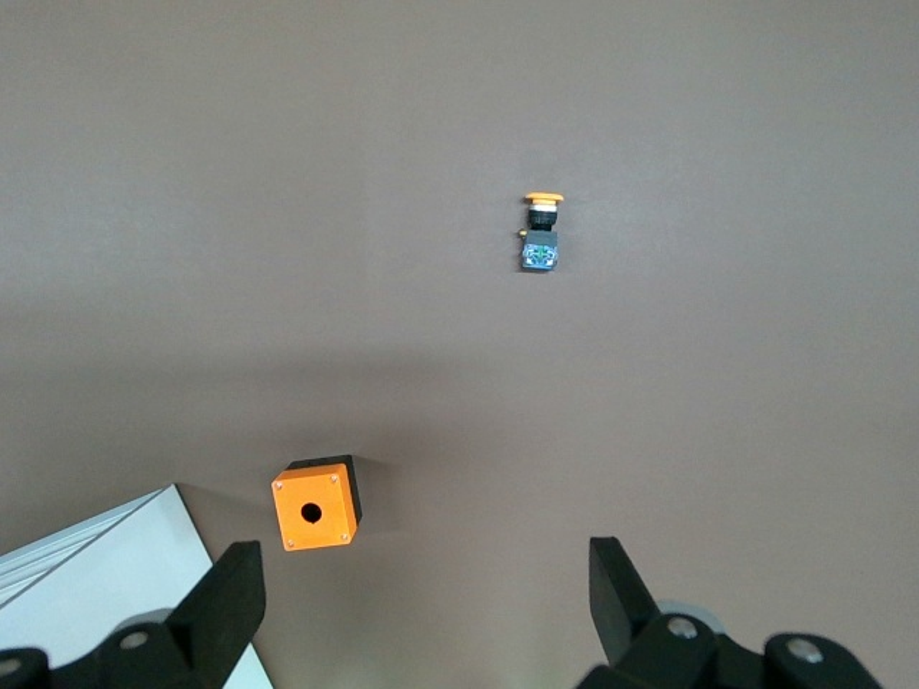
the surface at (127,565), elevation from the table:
12cm.
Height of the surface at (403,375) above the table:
0cm.
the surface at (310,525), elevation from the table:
6cm.
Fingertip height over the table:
45cm.
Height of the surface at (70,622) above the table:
20cm.
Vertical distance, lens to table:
60cm.
